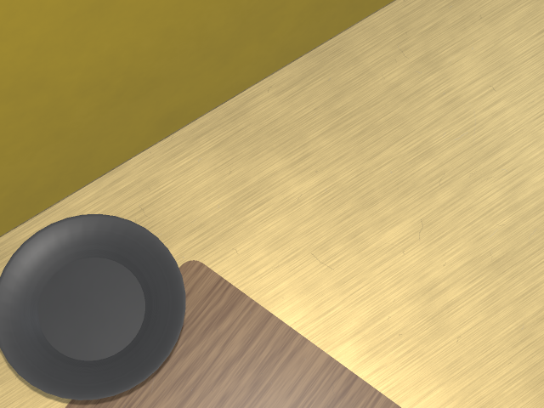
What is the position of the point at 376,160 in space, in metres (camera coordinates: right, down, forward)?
(0.093, -0.039, 0.950)

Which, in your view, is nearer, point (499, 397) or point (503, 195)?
point (499, 397)

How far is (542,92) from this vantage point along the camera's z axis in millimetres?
976

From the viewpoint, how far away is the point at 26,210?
1397 mm

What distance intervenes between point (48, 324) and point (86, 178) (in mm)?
558

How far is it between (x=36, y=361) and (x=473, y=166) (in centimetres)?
41.4

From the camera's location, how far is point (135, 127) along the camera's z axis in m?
1.389

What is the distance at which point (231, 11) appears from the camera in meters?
1.284

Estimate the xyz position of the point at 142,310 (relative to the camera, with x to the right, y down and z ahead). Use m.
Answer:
(-0.109, 0.089, 0.894)

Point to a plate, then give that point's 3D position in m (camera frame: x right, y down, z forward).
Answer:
(90, 307), at (-0.152, 0.087, 0.895)

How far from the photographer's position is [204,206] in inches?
36.72

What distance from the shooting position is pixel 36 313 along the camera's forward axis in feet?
2.924

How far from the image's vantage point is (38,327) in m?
0.887

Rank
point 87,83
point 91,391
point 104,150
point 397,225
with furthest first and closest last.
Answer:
point 104,150 → point 87,83 → point 397,225 → point 91,391

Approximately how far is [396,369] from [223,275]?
0.165 metres

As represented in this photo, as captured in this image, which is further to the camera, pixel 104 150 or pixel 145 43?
pixel 104 150

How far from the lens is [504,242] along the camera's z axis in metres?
0.924

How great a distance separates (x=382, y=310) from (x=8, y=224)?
0.669 metres
